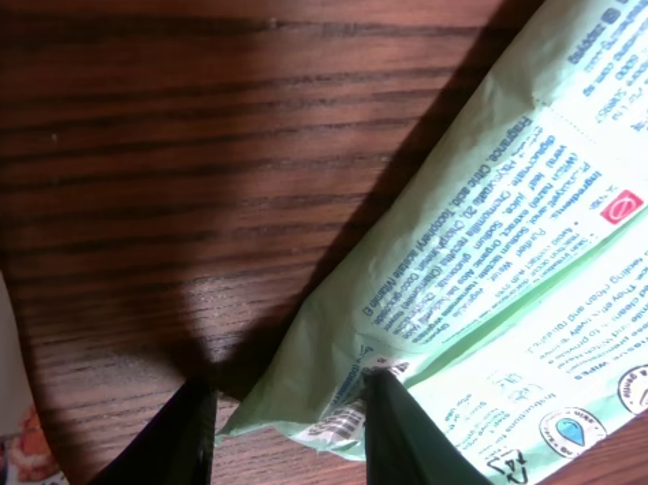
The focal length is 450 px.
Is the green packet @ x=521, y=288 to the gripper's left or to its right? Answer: Right.
